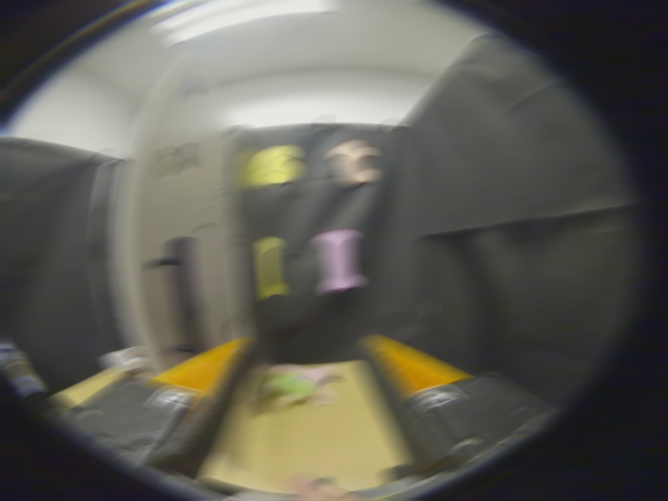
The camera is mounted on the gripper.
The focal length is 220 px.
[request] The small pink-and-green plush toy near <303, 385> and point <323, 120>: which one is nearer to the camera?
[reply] small pink-and-green plush toy near <303, 385>
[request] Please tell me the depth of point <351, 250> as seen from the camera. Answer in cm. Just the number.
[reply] 105.4
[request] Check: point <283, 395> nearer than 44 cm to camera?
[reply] no
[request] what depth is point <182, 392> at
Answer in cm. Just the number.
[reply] 6.0
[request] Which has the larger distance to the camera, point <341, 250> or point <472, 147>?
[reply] point <341, 250>
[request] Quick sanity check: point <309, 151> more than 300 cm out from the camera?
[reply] no
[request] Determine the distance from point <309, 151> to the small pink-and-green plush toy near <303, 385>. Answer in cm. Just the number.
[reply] 119.9
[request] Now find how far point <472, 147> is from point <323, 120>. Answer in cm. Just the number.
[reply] 87.0
